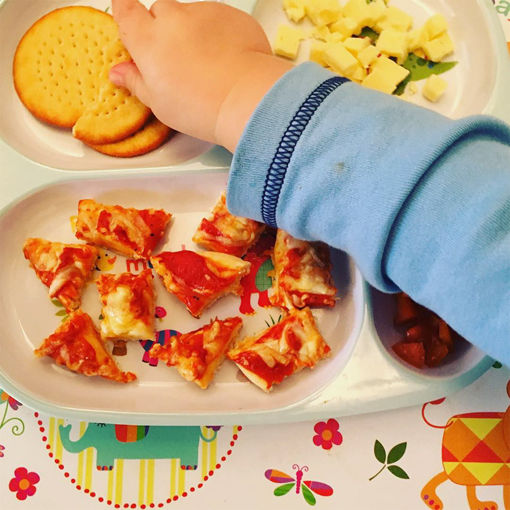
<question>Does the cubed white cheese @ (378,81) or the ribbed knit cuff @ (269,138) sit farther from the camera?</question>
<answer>The cubed white cheese.</answer>
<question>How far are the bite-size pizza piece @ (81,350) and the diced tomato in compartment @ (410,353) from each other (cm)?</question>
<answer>17.1 centimeters.</answer>
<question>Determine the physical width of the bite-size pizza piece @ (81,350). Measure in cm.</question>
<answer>2.5 centimeters.</answer>
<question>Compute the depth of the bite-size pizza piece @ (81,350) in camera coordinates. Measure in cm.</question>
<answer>38.8 centimeters.</answer>
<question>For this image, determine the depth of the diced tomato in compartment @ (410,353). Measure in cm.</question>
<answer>39.1 centimeters.</answer>
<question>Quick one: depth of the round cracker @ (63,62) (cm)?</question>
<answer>43.1 centimeters.</answer>
